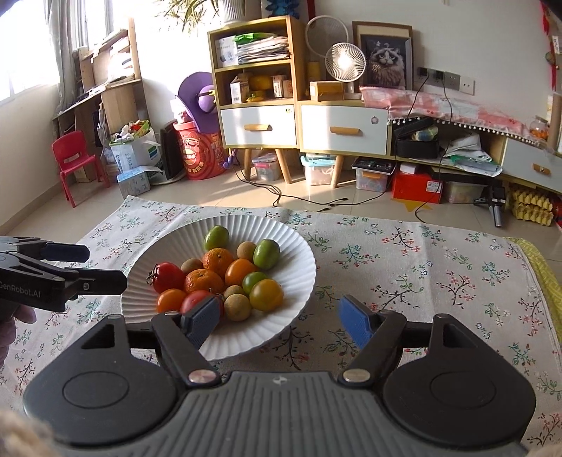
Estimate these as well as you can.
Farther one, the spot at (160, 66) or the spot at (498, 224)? the spot at (160, 66)
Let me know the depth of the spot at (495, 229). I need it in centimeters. 81.5 cm
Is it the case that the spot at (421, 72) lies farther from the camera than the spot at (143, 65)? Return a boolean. false
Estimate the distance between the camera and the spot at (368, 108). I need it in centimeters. 88.1 cm
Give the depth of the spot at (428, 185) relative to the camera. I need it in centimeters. 96.7 cm
